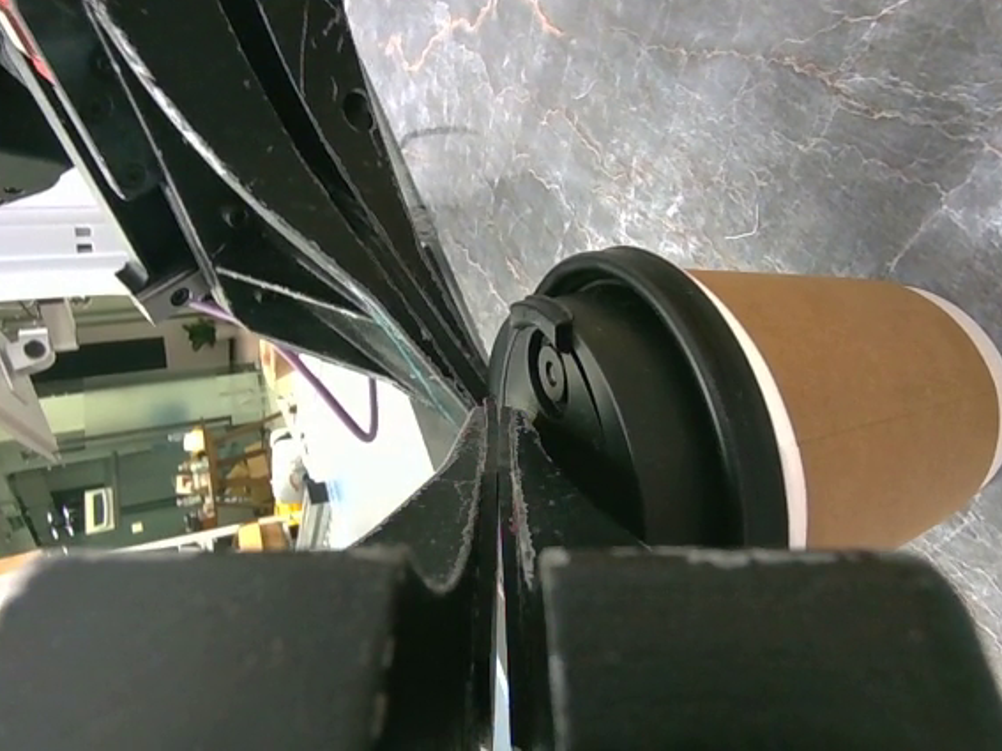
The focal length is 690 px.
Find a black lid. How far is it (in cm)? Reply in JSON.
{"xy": [630, 371], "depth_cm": 11.7}
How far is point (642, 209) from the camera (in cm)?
27.7
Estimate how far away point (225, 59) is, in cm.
13.9
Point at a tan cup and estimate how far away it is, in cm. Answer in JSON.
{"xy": [886, 387], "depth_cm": 13.3}
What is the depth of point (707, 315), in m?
0.12
